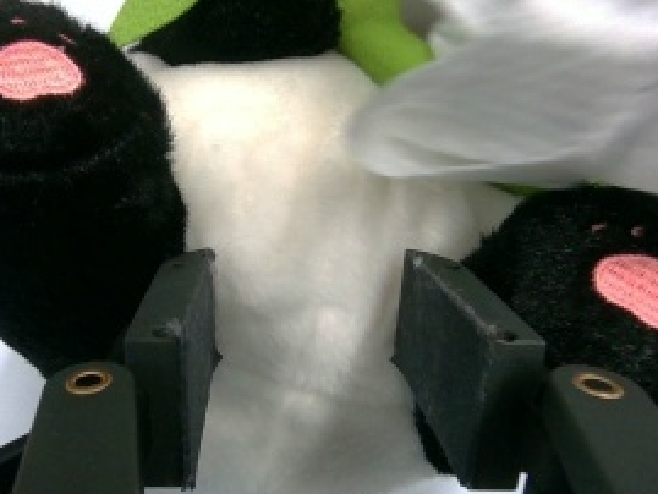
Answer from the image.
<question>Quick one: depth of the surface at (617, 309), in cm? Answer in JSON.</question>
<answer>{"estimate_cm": 9.9}</answer>
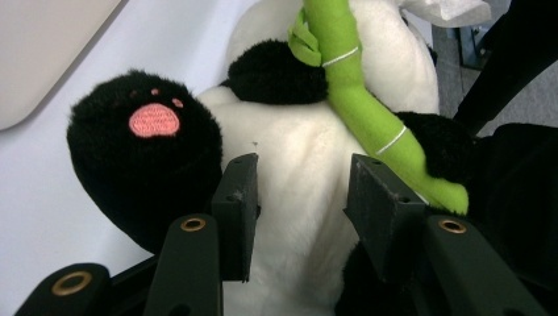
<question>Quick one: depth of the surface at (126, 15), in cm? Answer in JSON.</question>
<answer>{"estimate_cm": 27.5}</answer>
